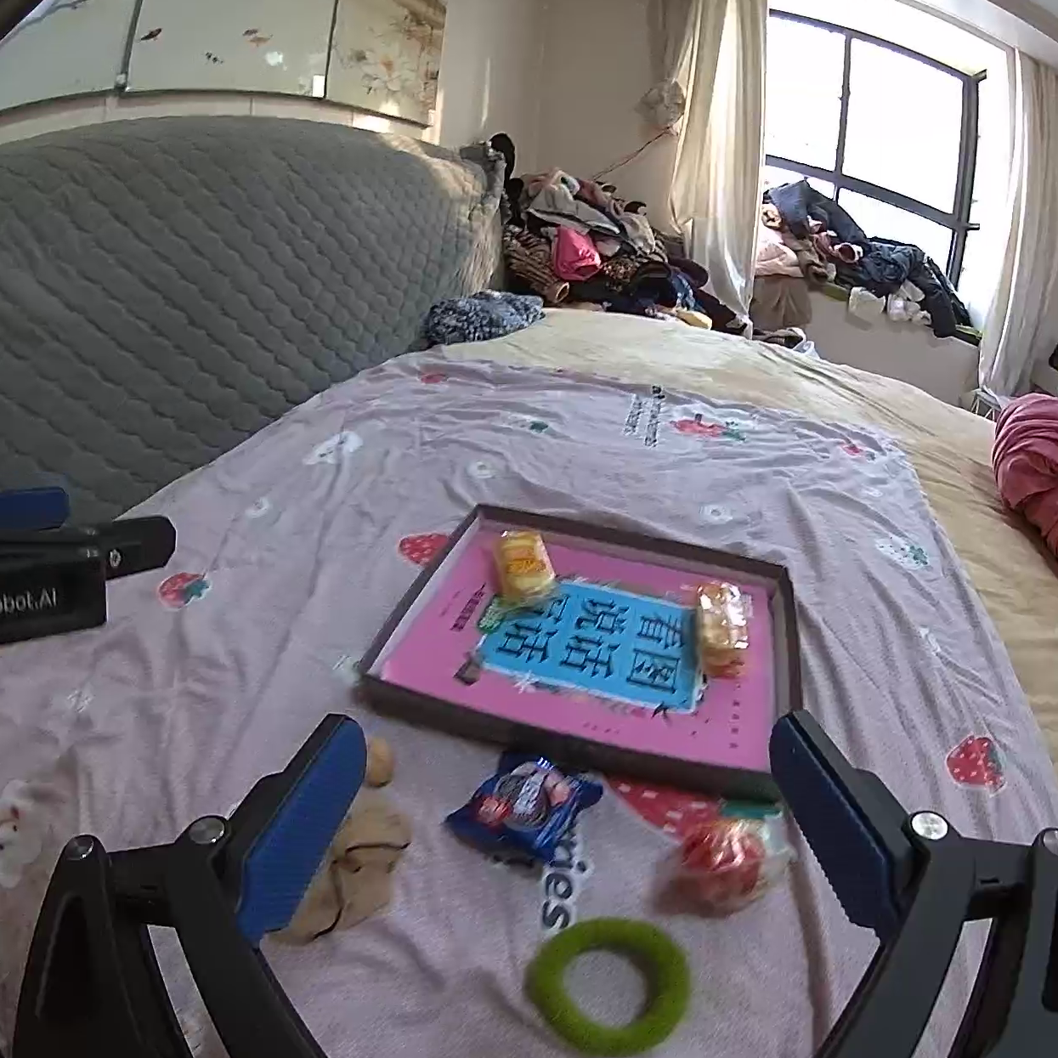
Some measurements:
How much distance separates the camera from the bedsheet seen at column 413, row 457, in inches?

around 24.8 in

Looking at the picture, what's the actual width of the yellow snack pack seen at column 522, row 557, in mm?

around 46 mm

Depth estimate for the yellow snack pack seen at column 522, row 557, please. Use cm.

around 45.3 cm

